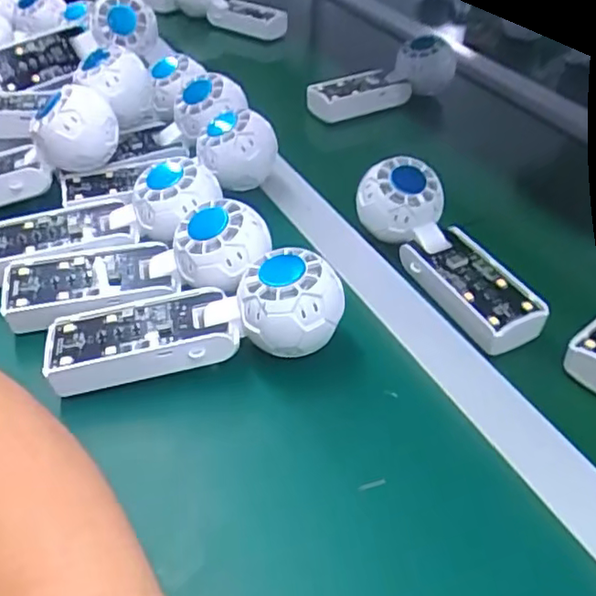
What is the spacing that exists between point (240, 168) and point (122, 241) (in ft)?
0.369

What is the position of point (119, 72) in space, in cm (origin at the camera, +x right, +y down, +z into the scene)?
(-14.2, -17.9, 48.9)

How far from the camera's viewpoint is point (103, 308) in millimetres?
375

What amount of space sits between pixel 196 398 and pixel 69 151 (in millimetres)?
220

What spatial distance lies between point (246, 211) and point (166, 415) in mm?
137

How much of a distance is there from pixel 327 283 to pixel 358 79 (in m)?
0.387

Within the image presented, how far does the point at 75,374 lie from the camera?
340 millimetres

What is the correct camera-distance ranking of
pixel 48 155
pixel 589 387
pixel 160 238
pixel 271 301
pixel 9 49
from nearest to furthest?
pixel 271 301
pixel 589 387
pixel 160 238
pixel 48 155
pixel 9 49

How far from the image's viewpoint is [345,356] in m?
0.378

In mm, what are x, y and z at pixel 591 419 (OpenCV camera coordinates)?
(192, 79, 401)

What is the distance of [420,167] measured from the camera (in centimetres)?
45.8

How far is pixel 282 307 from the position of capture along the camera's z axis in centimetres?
33.8

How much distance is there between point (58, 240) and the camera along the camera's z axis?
16.70 inches

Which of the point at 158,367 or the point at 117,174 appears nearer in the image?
the point at 158,367

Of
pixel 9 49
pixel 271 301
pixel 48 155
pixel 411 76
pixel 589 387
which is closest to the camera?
pixel 271 301

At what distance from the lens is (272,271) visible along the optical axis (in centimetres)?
35.3

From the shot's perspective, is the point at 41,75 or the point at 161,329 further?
the point at 41,75

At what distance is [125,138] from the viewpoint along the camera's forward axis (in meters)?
0.521

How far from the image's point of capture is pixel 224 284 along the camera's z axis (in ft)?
1.244

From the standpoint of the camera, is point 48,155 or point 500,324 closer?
point 500,324

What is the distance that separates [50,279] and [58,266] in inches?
0.42

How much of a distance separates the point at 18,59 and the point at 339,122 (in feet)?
1.048

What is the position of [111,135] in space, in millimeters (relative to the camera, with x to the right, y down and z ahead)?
(-140, -122, 461)
